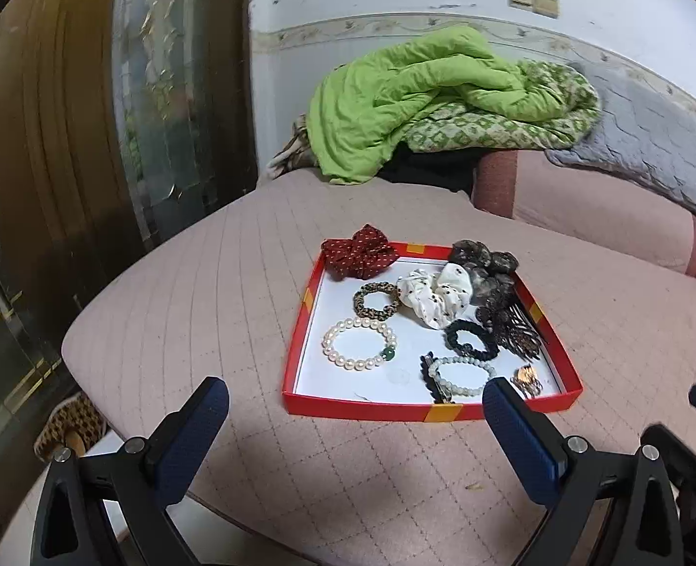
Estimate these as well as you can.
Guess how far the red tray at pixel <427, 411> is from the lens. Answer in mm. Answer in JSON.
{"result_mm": 207}

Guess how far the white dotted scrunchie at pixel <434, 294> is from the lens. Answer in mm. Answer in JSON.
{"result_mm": 302}

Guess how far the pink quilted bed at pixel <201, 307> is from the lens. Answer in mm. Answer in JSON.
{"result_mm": 341}

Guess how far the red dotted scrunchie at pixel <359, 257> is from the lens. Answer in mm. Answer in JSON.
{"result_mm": 358}

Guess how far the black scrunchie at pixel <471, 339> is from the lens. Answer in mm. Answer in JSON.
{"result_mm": 292}

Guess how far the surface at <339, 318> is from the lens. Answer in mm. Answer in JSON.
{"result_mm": 320}

